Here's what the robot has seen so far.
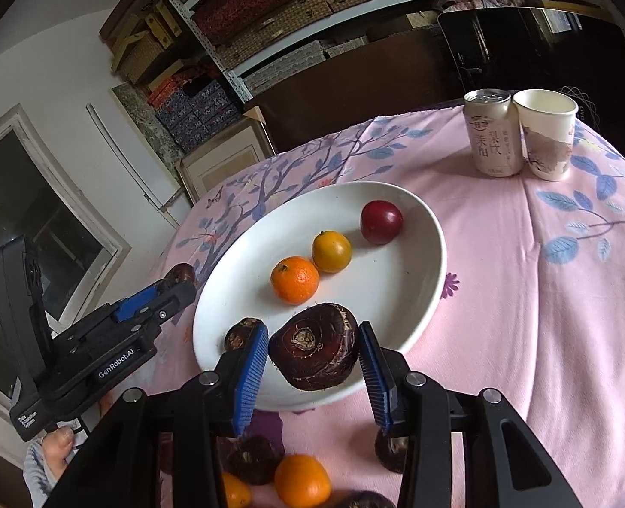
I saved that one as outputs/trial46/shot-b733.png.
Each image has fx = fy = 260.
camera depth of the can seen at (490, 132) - 0.200 m
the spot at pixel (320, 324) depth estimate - 0.118 m
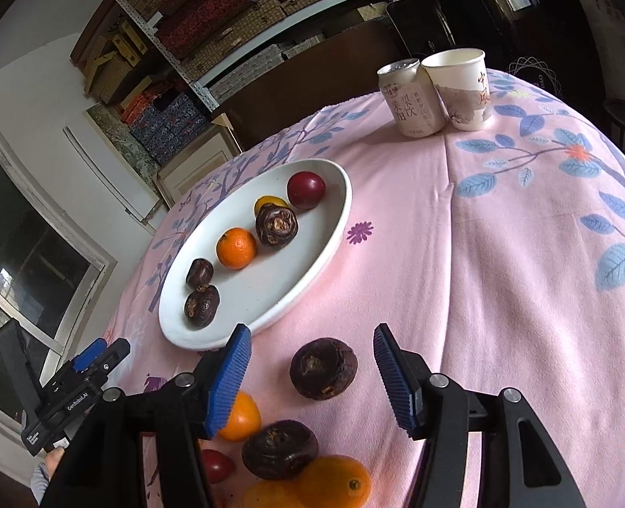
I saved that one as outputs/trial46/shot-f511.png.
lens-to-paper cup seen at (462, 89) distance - 0.195 m
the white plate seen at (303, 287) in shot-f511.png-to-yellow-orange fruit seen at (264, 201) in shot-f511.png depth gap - 0.099 m
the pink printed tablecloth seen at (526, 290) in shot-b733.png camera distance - 0.147 m
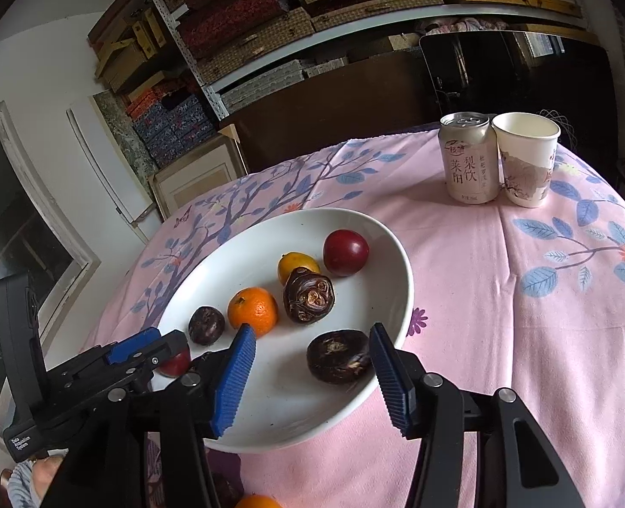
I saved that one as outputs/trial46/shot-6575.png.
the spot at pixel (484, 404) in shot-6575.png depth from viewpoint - 0.062 m
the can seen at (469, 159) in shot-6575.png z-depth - 0.212 m
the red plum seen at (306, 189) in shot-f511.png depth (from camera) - 0.263 m
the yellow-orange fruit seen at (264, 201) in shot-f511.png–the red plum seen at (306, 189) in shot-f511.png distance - 0.047 m
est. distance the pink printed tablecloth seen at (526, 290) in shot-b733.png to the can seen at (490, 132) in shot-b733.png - 0.160 m
